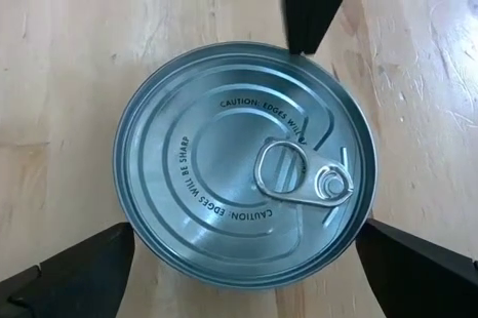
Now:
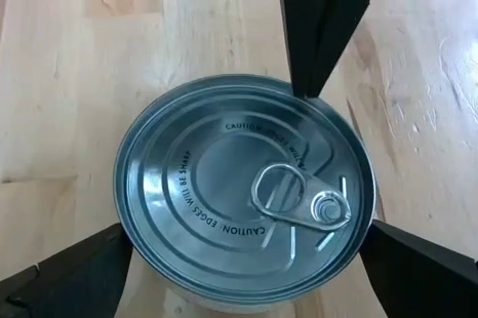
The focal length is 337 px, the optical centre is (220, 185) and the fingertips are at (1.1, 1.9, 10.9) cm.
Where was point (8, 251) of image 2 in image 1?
out of view
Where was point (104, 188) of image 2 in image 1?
[80, 155]
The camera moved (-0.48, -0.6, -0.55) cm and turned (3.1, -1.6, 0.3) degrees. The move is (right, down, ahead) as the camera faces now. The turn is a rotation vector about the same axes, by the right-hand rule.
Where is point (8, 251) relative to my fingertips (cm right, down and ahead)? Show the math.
Same point in image 1: out of view, so can't triangulate
Estimated depth ≈ 13.9 cm
Right of the camera ≈ -8.9 cm
Down from the camera ≈ 2.8 cm
Offset = (right, down, depth) - fingertips = (-8.9, 2.8, 13.9) - (1.1, 1.9, 10.9) = (-10.0, 0.9, 3.0) cm
Between the fingers? no
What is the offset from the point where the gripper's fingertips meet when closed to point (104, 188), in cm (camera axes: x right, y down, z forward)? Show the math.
Same point in image 1: (80, 155)
Lens distortion: small
Corrected for the turn = (80, 155) rotated by (-3.1, 1.6, -0.3) degrees = (91, 174)
Shift in y = 174 - 188 = -14 px
Pixels from centre = 174 - 185 = -11 px
Depth = (focal length · move down - pixels from centre · move ahead) / shift = (337 · (-0.6) - (-11) · (-0.55)) / (-14) = (-202.2 - 6.05) / (-14) = -208.25 / (-14) = 14.9 cm
Right of the camera = (x - centre x) · depth / focal length = (104 - 220) · 14.9 / 337 = -5.1 cm
Down from the camera = (y - centre y) · depth / focal length = (188 - 185) · 14.9 / 337 = 0.1 cm
Offset = (right, down, depth) - fingertips = (-5.1, 0.1, 14.9) - (1.1, 1.9, 10.9) = (-6.2, -1.8, 4.0) cm
Between the fingers? no
